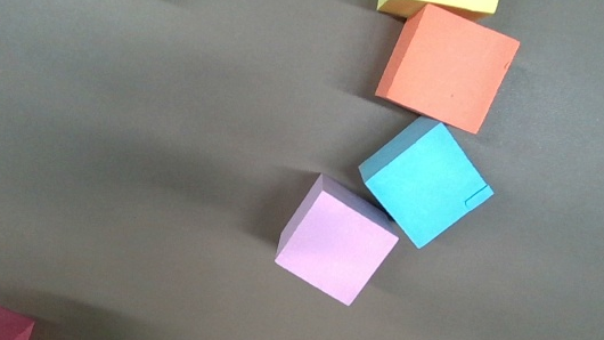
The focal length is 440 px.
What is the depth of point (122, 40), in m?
0.320
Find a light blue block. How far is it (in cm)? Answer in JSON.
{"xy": [421, 177], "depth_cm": 28.2}
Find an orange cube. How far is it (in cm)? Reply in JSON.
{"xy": [449, 64], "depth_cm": 26.5}
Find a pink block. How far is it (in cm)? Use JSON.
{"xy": [337, 237], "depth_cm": 28.9}
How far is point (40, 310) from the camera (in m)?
0.372
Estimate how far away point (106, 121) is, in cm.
33.4
